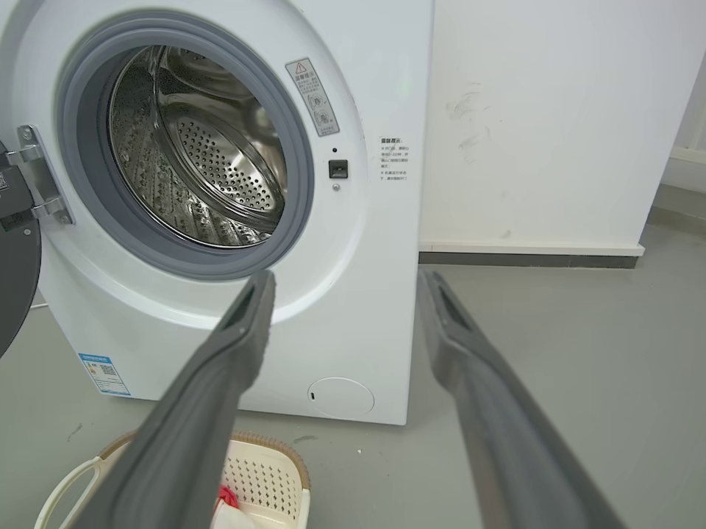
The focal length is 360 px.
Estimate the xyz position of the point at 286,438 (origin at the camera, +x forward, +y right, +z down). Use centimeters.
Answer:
(66.1, -12.3, 31.7)

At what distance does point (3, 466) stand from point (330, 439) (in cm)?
60.2

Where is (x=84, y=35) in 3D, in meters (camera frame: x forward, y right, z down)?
(0.388, -0.304, -0.260)

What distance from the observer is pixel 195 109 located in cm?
77.5

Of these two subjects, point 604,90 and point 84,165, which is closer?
point 84,165

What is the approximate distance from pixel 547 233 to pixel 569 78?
405 mm

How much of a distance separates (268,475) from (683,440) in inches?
27.66

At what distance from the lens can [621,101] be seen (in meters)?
0.85

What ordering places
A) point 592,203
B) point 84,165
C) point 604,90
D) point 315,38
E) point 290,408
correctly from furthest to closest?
point 592,203
point 604,90
point 290,408
point 84,165
point 315,38

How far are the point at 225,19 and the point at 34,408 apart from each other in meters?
0.86

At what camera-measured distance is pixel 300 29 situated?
35.4cm

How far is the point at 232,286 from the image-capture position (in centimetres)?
54.1

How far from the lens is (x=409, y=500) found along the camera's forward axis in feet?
1.86

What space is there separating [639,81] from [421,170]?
785 mm

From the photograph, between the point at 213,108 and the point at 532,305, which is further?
the point at 532,305

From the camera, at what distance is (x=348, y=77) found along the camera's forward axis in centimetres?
36.0

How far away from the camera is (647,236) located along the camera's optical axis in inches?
48.50

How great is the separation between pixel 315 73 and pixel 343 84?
0.106 feet

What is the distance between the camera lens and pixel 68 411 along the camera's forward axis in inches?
28.27

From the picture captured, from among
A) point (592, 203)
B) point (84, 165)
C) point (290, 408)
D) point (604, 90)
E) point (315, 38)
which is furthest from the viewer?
point (592, 203)

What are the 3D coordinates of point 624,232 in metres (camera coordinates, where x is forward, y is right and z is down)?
(1.026, 0.752, -0.089)

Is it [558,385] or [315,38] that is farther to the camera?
[558,385]

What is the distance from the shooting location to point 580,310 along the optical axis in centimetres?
93.6
